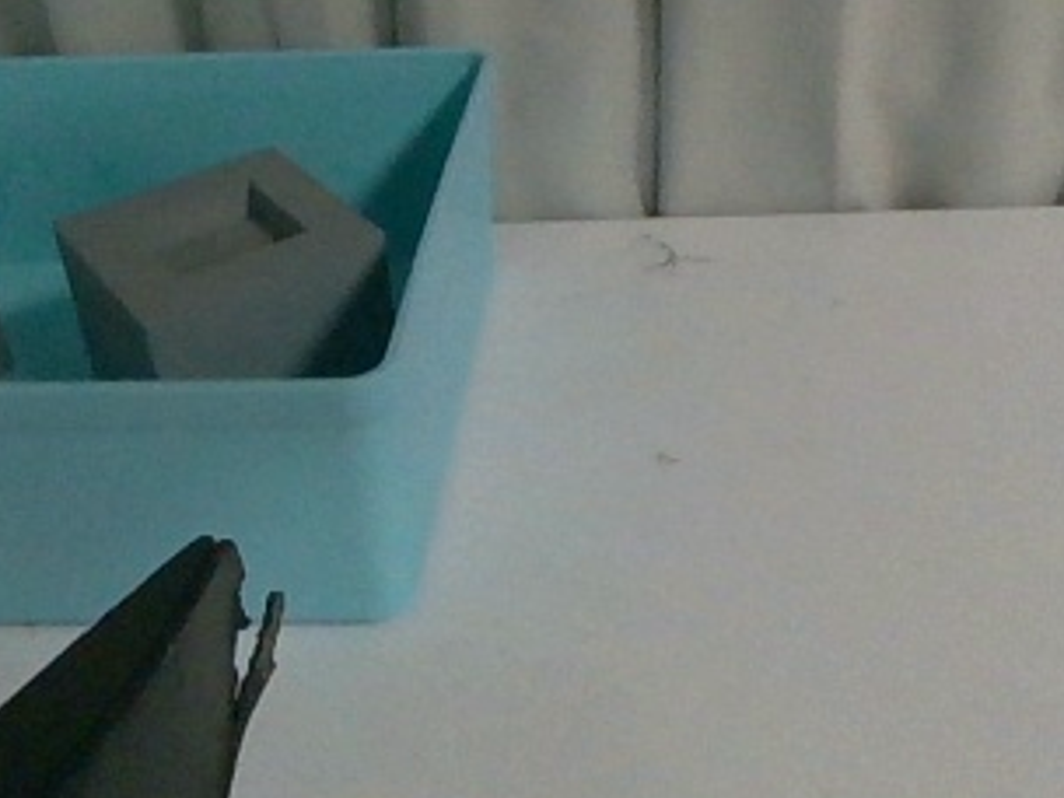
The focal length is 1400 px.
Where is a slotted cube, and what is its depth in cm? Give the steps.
Position in the image: (236, 271)
Endpoints: (64, 264), (386, 264)
Apparent size = 386 − 64 = 322 px
Physical size ≈ 11.6 cm
Distance = focal length × physical size / apparent size = 1400 × 11.6 / 322 = 50.4 cm
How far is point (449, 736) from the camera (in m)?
0.418
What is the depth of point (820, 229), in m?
0.658
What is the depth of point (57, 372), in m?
0.578
